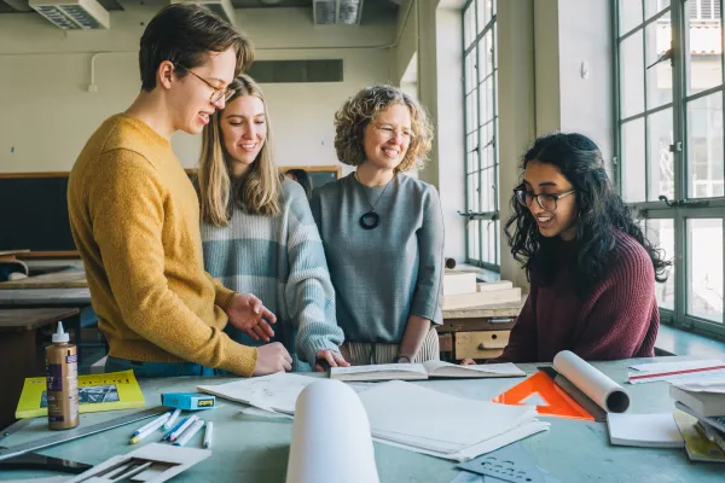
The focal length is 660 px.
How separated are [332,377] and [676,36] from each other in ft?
6.43

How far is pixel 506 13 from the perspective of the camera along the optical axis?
3557 millimetres

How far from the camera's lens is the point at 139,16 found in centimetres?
794

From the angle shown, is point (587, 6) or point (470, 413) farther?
point (587, 6)

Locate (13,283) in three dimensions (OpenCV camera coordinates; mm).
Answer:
(-2273, 272, 4293)

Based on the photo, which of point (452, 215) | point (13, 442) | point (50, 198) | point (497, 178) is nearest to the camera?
point (13, 442)

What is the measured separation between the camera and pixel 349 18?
7469 mm

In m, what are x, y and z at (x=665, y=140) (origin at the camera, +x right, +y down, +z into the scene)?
(1.24, -0.41, 2.69)

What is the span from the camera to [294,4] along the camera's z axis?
26.3 ft

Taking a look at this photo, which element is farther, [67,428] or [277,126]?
[277,126]

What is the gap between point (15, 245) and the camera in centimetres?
796

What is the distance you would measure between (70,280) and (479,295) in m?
2.78

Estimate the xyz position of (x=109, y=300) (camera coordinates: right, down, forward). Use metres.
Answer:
(-0.53, 0.12, 1.37)

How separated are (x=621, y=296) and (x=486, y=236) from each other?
3.78 meters

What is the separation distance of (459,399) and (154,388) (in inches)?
25.7

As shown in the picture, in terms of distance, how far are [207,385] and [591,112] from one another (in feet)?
7.68

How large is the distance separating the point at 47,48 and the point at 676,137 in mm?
7687

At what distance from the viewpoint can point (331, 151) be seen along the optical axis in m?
8.08

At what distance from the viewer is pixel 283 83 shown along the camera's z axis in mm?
8086

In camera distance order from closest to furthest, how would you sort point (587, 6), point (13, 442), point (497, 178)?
point (13, 442) < point (587, 6) < point (497, 178)

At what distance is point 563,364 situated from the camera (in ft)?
4.58

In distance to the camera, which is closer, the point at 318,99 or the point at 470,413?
the point at 470,413

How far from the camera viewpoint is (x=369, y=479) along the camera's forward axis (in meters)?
0.78
